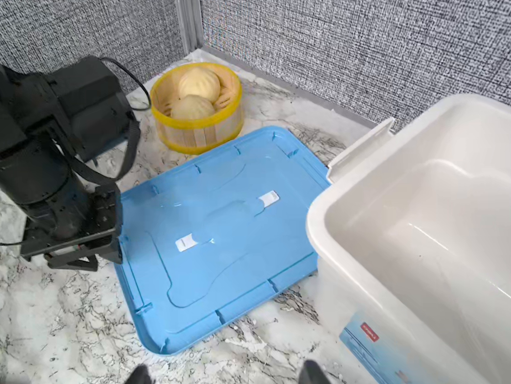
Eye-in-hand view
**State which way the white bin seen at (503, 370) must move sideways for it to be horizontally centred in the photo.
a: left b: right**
a

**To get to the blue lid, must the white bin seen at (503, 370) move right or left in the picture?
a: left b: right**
a

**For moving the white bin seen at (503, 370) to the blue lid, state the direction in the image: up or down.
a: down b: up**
b

